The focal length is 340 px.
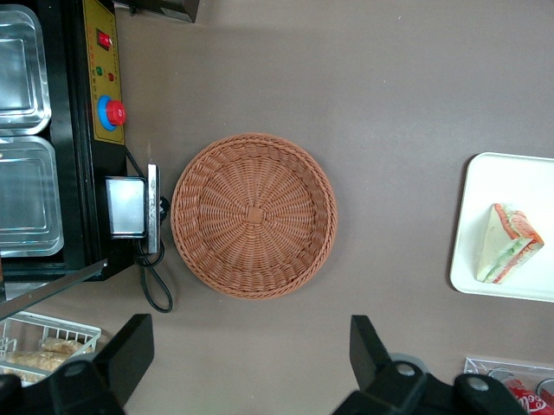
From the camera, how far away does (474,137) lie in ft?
1.99

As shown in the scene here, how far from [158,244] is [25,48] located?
1.175 feet

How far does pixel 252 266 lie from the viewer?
0.64 meters

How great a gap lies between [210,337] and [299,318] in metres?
0.18

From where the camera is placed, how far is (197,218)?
629 mm

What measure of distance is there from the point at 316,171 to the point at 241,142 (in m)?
0.14

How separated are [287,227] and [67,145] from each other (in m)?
0.38

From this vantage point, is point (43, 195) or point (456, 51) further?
point (456, 51)

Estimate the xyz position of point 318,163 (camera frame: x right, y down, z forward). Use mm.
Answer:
(74, -90, 625)

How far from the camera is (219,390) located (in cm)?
68.5

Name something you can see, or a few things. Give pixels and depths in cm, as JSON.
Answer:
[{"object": "round reddish-brown wicker basket", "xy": [252, 215], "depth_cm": 62.5}, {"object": "cream tray", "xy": [486, 215], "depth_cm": 62.1}, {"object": "sandwich", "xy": [509, 245], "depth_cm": 53.9}]

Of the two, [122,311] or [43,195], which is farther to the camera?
[122,311]

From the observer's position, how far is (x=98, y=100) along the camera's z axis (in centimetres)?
53.2

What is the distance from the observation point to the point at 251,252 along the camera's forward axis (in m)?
0.64

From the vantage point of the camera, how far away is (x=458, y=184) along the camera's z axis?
618mm

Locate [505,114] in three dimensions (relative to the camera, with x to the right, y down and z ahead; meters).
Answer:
(0.407, -0.176, 0.601)

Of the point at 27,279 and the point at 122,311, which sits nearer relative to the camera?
the point at 27,279

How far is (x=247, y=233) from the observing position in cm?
63.1
